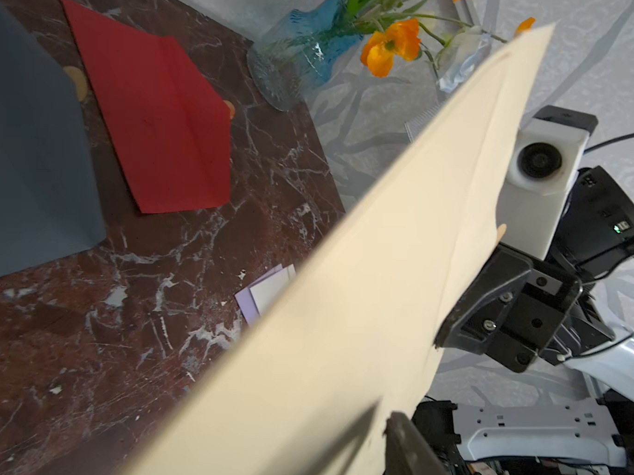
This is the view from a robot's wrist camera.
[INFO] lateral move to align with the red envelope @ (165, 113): Left 186 mm
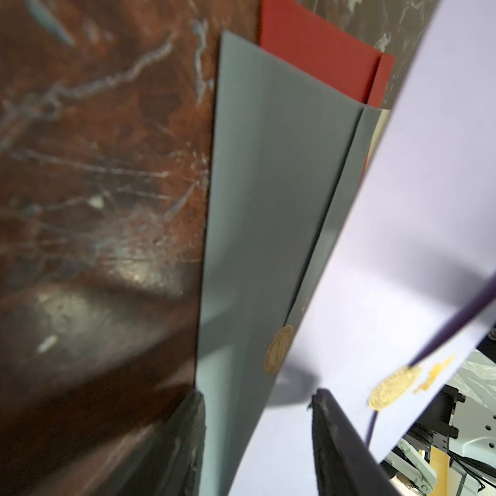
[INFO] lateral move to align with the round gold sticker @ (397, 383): Right 62 mm
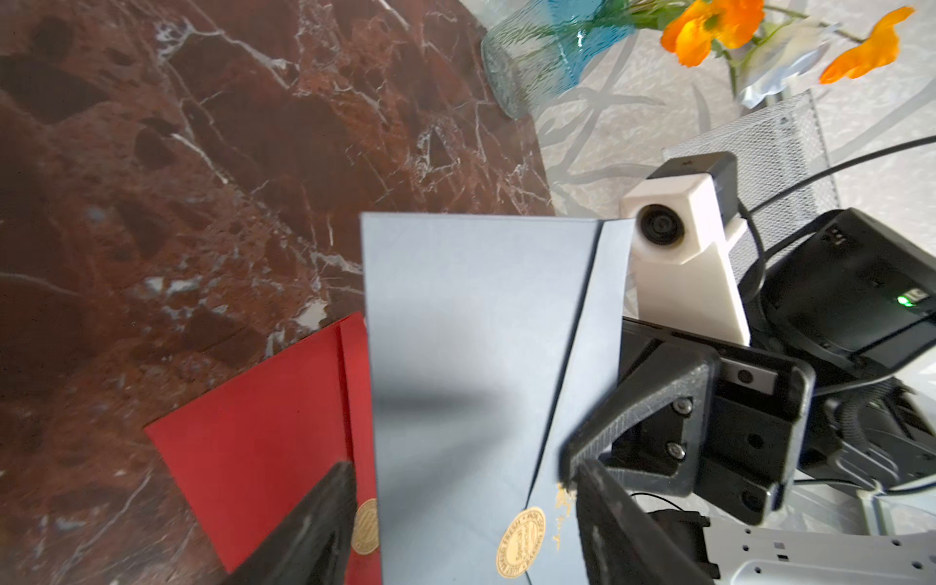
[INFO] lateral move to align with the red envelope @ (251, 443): Left 102 mm
